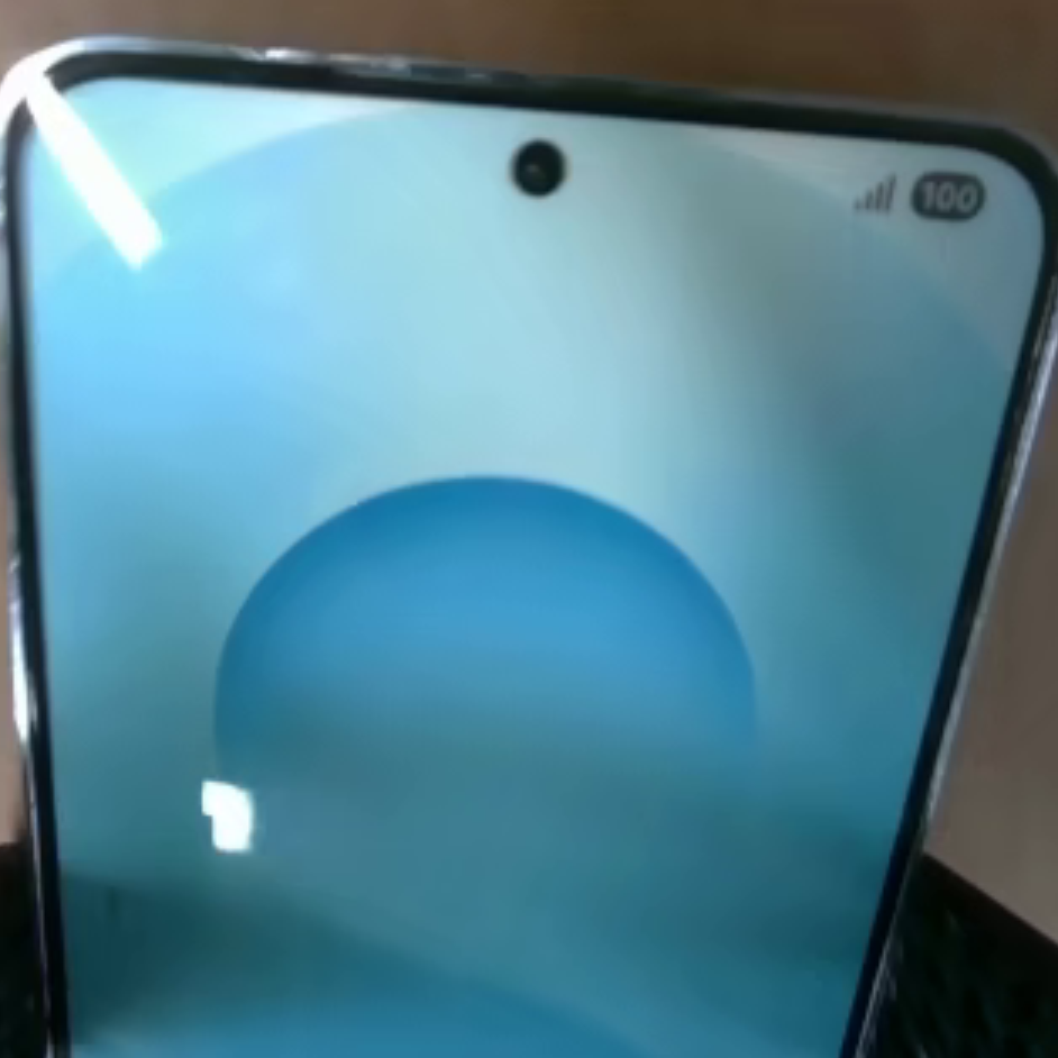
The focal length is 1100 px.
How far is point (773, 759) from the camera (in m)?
0.08
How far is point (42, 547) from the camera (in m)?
0.07
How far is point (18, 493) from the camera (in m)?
0.07
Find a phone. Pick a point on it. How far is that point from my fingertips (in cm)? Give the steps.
Where the fingertips would meet: at (456, 908), depth ≈ 9.5 cm
Phone: at (520, 368), depth ≈ 7.2 cm
Forward = object depth − fingertip depth = 7.2 − 9.5 = -2.3 cm
Right of the fingertips ≈ 0.4 cm
Down from the fingertips ≈ -4.4 cm
Distance = √(forward² + right² + down²) = √((-2.3)² + 0.4² + (-4.4)²) = 5.0 cm
